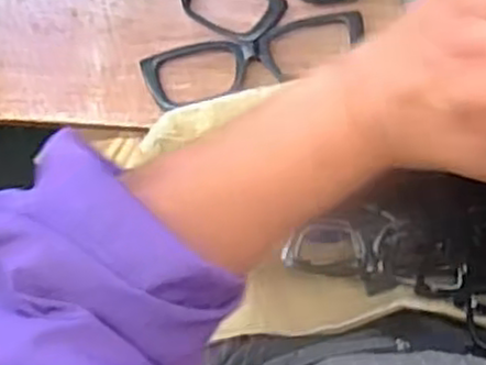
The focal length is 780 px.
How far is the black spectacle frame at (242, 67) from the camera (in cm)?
48.9
